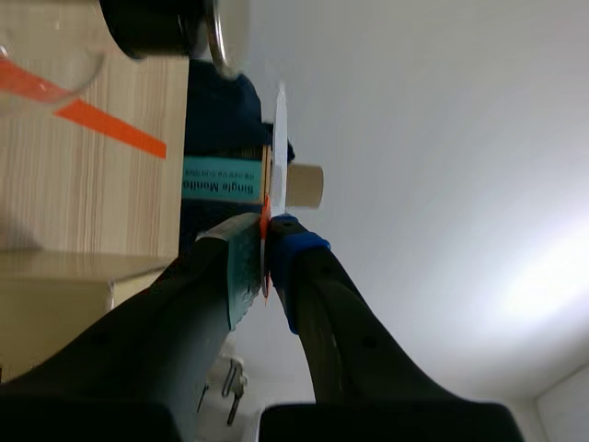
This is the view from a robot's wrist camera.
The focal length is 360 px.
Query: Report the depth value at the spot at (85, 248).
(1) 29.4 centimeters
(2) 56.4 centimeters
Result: (1)
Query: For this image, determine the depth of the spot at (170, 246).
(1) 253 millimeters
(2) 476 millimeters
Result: (2)
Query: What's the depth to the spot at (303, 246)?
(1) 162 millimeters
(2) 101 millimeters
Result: (2)
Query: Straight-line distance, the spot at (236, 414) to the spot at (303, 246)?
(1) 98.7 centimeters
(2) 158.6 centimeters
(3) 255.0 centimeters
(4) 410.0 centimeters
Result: (3)
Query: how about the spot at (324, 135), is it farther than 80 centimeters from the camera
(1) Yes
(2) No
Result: (1)
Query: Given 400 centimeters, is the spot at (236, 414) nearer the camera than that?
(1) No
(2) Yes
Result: (2)
